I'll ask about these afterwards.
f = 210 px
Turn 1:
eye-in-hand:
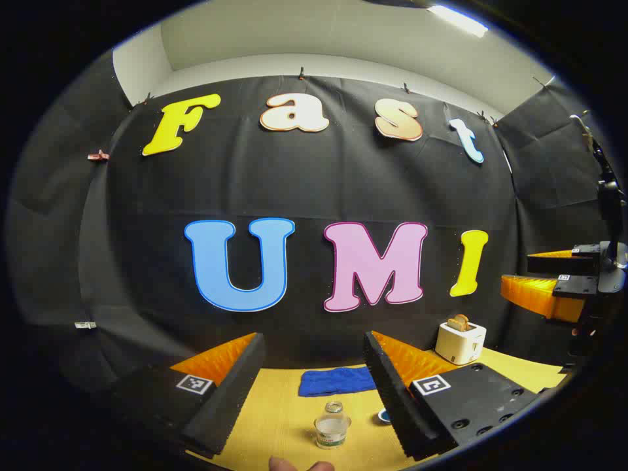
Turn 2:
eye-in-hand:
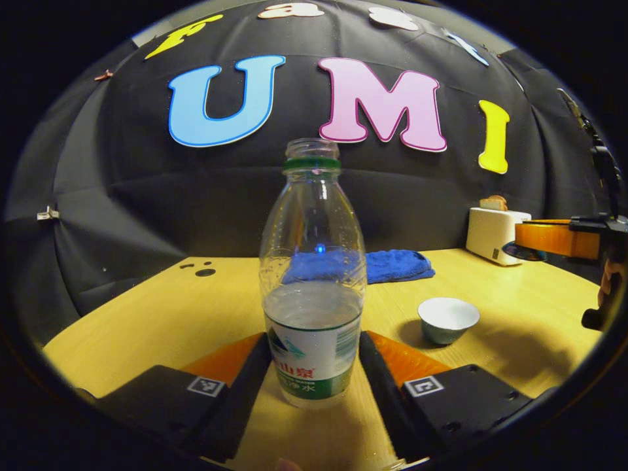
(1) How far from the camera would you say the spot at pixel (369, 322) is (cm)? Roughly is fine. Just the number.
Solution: 25
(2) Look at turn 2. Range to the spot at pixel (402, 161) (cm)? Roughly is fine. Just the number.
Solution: 47
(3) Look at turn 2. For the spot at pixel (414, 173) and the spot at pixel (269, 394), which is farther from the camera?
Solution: spot at pixel (414, 173)
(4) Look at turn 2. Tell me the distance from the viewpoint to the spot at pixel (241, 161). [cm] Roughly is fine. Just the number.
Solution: 44
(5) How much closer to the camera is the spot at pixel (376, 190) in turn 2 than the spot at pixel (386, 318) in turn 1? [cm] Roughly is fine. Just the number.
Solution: 14
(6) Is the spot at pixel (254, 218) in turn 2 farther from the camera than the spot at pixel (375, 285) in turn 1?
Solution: No.
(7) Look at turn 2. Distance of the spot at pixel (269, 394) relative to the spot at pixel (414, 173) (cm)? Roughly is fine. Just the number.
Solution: 57
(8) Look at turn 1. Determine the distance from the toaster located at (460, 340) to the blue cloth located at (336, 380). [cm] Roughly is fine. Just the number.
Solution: 47
